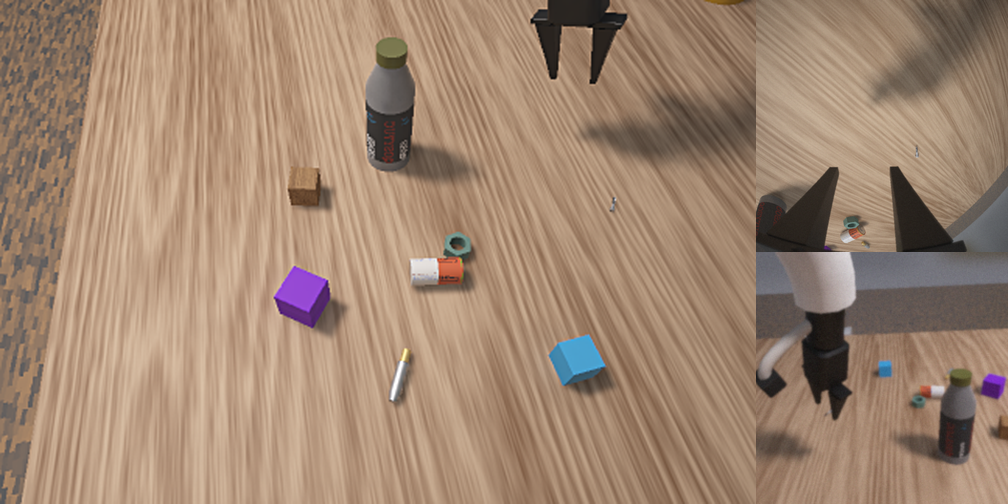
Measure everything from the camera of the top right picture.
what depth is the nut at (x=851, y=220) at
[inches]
9.6 in

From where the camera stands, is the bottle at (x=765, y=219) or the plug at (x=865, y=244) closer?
the bottle

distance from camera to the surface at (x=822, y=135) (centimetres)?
17.3 cm

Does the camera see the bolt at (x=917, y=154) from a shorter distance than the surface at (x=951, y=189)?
yes

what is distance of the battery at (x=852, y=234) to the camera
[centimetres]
25.1 cm

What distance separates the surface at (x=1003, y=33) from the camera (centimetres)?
19.9 cm

